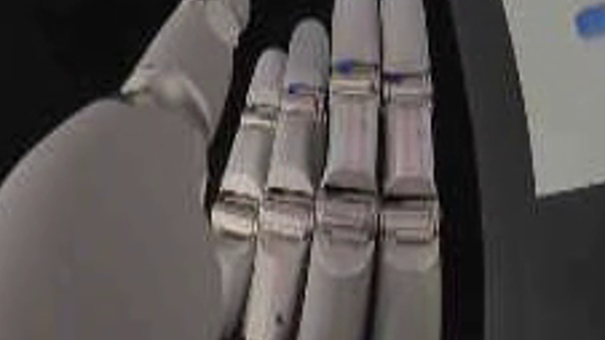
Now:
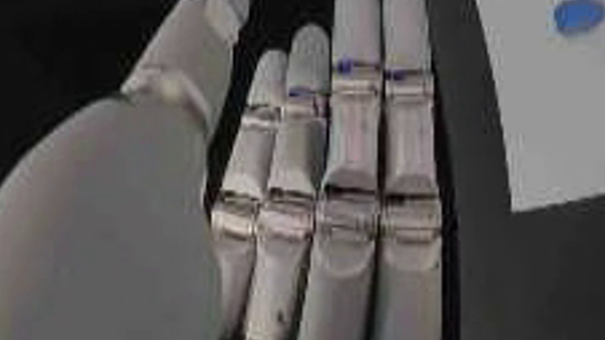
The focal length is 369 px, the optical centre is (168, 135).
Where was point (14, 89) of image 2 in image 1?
[39, 83]
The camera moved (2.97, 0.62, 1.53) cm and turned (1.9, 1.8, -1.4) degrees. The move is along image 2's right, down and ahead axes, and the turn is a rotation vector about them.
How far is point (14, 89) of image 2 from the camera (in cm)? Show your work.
Match in image 1: (39, 83)
Lens distortion: too large to triangulate
Depth ≈ 83.7 cm
